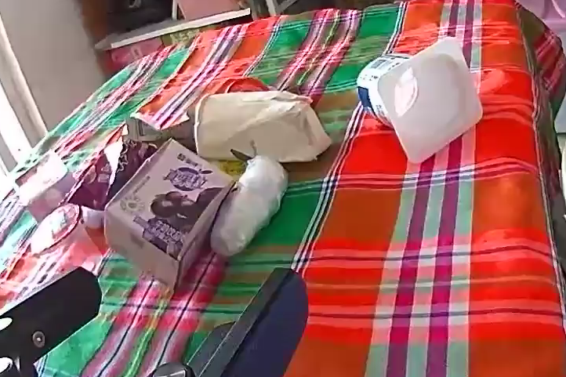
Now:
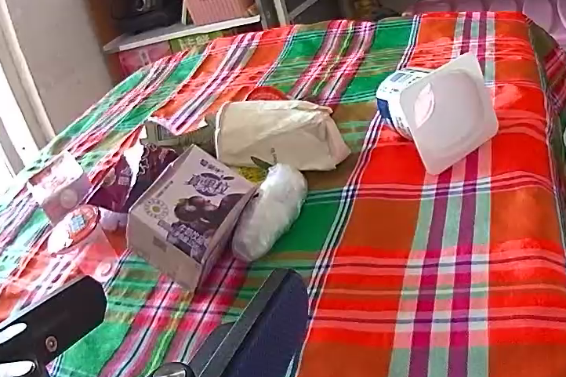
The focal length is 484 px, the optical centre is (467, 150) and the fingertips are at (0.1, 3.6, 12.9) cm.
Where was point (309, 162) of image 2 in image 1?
[289, 154]
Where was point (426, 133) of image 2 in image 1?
[409, 121]
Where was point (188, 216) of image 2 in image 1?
[165, 212]
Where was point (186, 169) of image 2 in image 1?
[164, 164]
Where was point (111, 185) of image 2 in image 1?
[91, 183]
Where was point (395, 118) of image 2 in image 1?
[375, 106]
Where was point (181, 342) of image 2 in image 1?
[160, 340]
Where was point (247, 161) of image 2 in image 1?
[227, 154]
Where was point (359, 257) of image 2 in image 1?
[338, 250]
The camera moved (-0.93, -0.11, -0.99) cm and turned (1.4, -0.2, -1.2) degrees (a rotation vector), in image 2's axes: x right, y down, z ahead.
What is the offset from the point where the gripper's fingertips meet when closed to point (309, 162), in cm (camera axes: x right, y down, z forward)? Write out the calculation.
Same point in image 1: (289, 154)
Lens distortion: too large to triangulate
Estimated depth ≈ 30.8 cm
Right of the camera ≈ -10.5 cm
Down from the camera ≈ 0.8 cm
From the fingertips = (right, down, depth) - fingertips = (-10.5, 0.8, 30.8) - (0.1, 3.6, 12.9) = (-10.6, -2.8, 17.9) cm
Would closing now pinch that exact spot? no
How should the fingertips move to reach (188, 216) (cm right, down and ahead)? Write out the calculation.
Same point in image 1: (165, 212)
Lens distortion: too large to triangulate
Estimated depth ≈ 22.7 cm
Right of the camera ≈ -15.0 cm
Down from the camera ≈ 3.5 cm
From the fingertips = (right, down, depth) - fingertips = (-15.0, 3.5, 22.7) - (0.1, 3.6, 12.9) = (-15.1, -0.1, 9.8) cm
Would closing now pinch that exact spot? no
